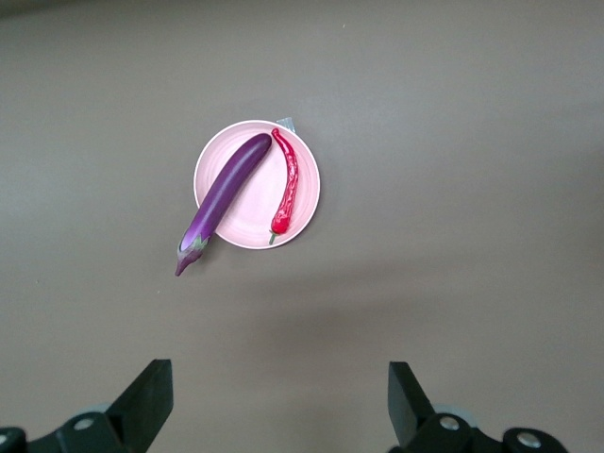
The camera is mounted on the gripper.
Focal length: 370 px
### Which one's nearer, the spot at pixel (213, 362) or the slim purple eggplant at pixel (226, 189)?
The slim purple eggplant at pixel (226, 189), it seems.

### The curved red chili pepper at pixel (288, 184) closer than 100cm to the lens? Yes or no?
Yes.

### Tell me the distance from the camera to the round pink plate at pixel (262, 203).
That's 58.4cm.

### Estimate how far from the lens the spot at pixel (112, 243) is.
Close to 61.8cm.

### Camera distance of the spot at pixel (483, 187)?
Its depth is about 55.5cm.

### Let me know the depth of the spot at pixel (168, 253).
The depth is 61.2cm.

